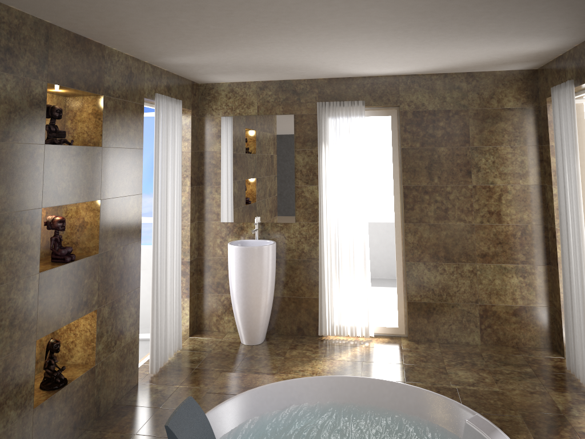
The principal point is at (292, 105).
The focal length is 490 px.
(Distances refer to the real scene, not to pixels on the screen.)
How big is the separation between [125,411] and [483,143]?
363cm

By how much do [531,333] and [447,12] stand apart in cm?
326

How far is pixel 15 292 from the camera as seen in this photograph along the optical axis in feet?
8.41

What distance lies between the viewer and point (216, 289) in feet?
16.3

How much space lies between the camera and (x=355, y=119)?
4.85m

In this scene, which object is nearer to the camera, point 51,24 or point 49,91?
point 51,24

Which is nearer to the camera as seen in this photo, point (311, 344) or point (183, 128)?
point (311, 344)

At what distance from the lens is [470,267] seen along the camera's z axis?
179 inches

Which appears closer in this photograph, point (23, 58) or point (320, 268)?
point (23, 58)

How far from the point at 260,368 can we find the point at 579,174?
290cm

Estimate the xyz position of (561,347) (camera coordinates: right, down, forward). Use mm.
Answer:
(2295, 2056, 4207)

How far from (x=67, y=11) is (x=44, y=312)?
1686mm

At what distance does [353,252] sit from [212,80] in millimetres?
2204

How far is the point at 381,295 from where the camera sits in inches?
245

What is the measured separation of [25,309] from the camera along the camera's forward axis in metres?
2.63

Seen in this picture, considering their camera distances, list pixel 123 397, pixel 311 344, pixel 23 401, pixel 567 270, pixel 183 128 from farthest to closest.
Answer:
pixel 183 128, pixel 311 344, pixel 567 270, pixel 123 397, pixel 23 401

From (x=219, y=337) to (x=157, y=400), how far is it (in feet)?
4.16

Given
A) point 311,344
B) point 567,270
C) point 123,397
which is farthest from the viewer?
point 311,344

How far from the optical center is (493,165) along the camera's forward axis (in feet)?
15.1

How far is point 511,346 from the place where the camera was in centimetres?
441

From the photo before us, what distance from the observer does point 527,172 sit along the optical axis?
14.9ft

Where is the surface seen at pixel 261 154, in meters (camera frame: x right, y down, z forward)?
(-0.31, 0.49, 5.01)

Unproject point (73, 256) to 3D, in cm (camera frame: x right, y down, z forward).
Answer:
(-136, 94, 306)
